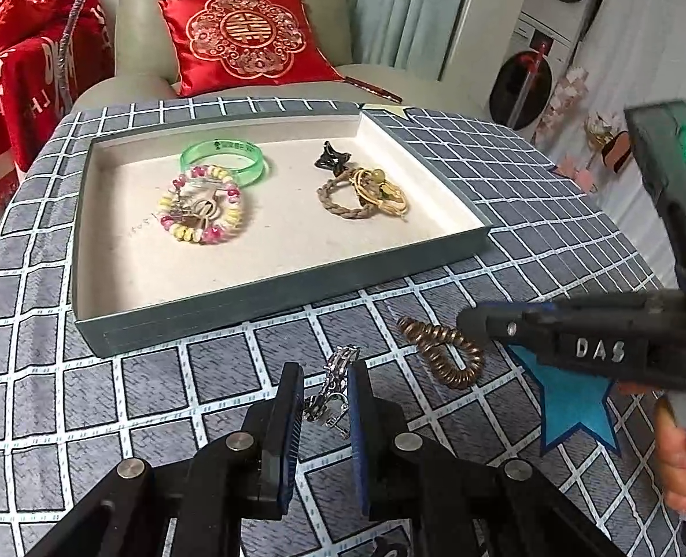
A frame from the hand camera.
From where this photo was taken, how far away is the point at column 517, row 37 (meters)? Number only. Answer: 1.269
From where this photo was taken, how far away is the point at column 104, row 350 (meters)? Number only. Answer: 0.157
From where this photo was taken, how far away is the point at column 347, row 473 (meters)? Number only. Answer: 0.154
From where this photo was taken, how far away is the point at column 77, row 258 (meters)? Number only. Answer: 0.163
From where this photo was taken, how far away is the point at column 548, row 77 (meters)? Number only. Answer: 1.508
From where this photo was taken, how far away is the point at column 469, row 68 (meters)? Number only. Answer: 1.039
